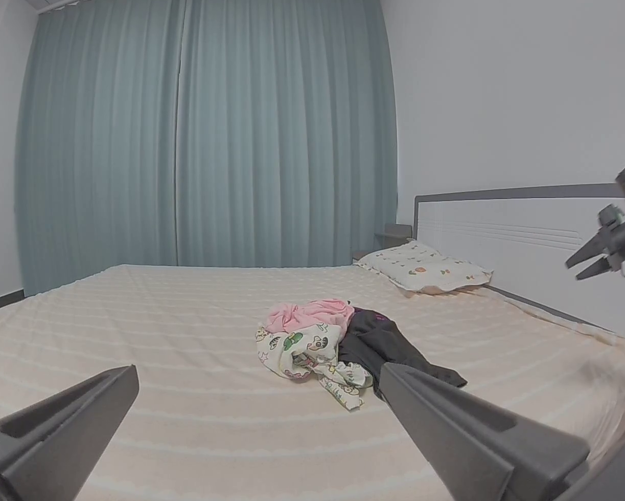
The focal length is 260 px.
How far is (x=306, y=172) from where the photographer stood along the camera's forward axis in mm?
1930

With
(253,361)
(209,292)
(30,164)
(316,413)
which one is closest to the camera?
(316,413)

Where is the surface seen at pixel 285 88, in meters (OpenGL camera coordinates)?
(-0.160, 1.222, -1.806)

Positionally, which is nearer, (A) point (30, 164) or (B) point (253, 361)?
(B) point (253, 361)

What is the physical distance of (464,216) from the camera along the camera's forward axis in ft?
4.356

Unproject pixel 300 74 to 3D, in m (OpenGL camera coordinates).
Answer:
(-0.045, 1.344, -1.811)

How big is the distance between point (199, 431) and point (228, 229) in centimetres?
164.6

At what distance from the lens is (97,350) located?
499 millimetres

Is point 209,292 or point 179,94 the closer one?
point 209,292

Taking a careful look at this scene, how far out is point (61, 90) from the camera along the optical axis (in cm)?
138.4

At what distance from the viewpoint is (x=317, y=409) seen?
0.445 m

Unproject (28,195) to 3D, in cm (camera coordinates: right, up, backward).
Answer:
(-244.1, 47.6, -145.4)

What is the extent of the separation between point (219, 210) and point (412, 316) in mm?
1480

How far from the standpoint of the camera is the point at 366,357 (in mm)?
566

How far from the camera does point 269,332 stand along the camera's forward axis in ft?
2.115

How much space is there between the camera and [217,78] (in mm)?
1685

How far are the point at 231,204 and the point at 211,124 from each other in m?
0.621

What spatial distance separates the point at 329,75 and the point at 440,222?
1.365 metres

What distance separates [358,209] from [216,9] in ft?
6.656

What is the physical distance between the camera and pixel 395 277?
128.2cm

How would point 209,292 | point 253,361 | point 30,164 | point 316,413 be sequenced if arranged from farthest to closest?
1. point 30,164
2. point 209,292
3. point 253,361
4. point 316,413

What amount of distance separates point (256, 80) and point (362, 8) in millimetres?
1210

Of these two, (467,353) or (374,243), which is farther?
(374,243)
